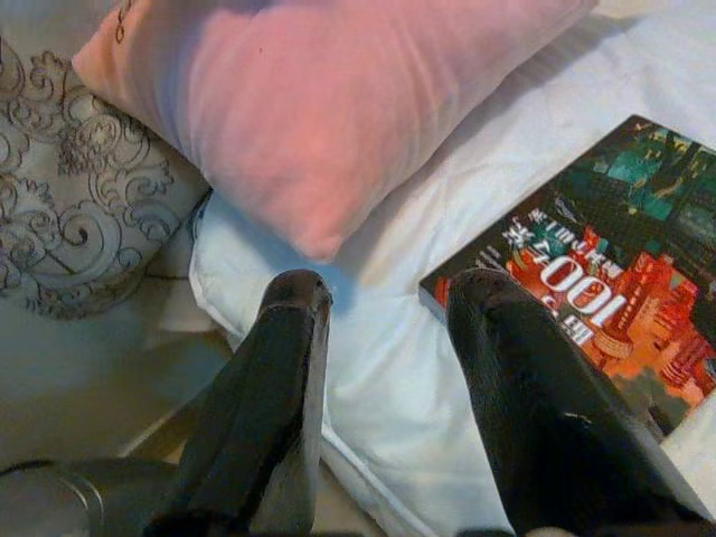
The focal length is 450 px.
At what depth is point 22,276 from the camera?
34.1 cm

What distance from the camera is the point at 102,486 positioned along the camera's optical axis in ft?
1.19

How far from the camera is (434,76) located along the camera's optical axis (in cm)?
26.8

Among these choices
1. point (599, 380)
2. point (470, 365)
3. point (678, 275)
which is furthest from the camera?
point (678, 275)

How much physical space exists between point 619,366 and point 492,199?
0.13 meters

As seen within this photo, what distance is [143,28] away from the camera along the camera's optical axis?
282mm

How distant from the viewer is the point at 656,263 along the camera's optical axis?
0.26 metres

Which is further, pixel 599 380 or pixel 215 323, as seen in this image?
pixel 215 323

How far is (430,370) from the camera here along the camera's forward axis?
273 millimetres

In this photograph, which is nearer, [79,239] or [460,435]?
[460,435]

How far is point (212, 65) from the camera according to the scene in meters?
0.26

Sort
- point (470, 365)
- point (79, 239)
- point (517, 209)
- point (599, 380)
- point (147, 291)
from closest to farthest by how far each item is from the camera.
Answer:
point (599, 380) < point (470, 365) < point (517, 209) < point (79, 239) < point (147, 291)

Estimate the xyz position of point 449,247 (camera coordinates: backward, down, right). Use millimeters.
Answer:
(-297, -11, 60)

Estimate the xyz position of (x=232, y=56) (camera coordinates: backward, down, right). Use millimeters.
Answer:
(-254, -116, -70)

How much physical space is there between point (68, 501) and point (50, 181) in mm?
233

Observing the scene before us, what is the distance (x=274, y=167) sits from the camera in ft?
0.81

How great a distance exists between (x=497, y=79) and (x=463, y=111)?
0.119 ft

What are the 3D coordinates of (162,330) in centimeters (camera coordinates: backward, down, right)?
(-42.2, 6.1, -18.0)

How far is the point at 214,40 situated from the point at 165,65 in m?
0.04

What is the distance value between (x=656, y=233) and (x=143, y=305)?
0.40m

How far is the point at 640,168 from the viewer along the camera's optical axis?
0.29 m

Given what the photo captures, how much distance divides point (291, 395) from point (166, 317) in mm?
386
